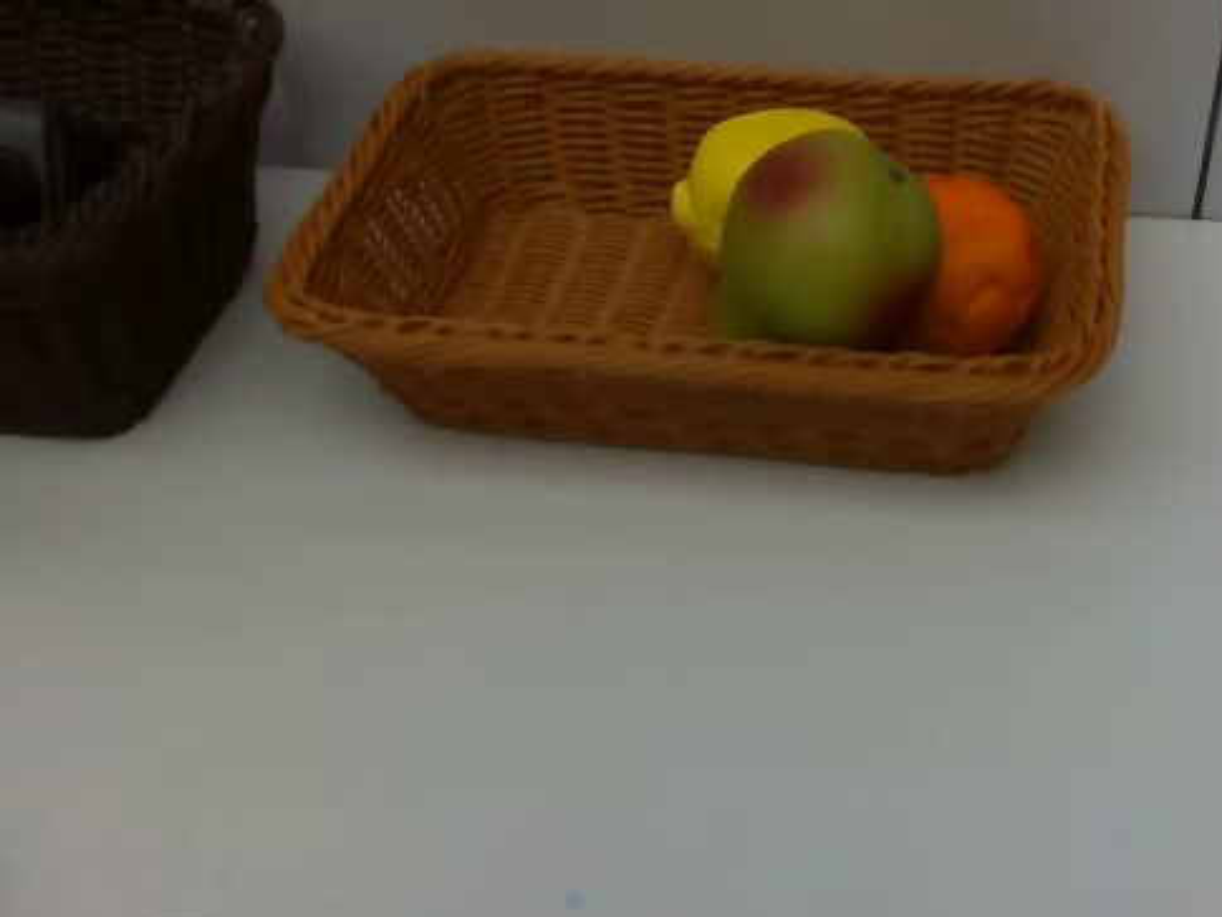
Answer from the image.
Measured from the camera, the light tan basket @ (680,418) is 56 cm away.
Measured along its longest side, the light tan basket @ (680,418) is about 30 cm.
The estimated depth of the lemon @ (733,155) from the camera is 60 cm.
